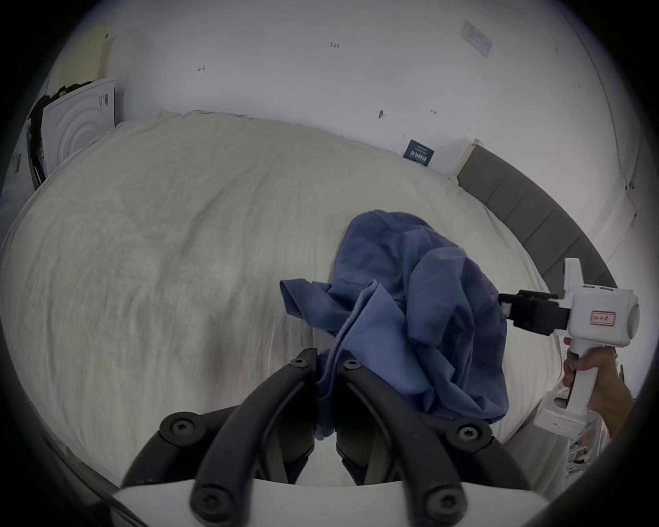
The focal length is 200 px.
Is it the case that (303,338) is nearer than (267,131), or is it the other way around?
(303,338)

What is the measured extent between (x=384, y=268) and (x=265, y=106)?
3.406ft

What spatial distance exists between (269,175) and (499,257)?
2.134 feet

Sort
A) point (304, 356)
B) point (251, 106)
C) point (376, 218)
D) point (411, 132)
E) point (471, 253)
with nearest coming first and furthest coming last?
point (304, 356) → point (376, 218) → point (471, 253) → point (251, 106) → point (411, 132)

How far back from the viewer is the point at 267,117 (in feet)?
2.602

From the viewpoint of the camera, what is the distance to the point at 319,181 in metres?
0.357

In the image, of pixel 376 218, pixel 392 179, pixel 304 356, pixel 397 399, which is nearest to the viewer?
pixel 397 399

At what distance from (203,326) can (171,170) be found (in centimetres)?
31.6

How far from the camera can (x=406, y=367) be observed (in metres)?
0.132

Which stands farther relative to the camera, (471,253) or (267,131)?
(267,131)

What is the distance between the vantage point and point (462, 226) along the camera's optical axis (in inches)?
18.52

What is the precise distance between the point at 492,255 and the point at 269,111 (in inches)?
44.60

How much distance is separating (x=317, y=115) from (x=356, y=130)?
0.217 meters

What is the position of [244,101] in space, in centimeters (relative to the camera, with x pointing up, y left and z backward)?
(84.0, 43.9, -70.7)

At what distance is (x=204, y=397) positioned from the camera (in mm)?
108

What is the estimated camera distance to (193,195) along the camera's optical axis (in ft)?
0.761

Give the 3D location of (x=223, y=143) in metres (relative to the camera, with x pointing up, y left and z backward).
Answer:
(0.301, 0.263, -0.377)

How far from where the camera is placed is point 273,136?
49.2 centimetres

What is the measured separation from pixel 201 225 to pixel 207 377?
17.3 cm

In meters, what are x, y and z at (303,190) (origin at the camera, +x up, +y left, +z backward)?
(0.127, 0.044, -0.319)

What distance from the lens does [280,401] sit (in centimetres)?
5.9

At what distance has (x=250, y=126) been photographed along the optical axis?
531 mm

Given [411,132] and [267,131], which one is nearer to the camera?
[267,131]
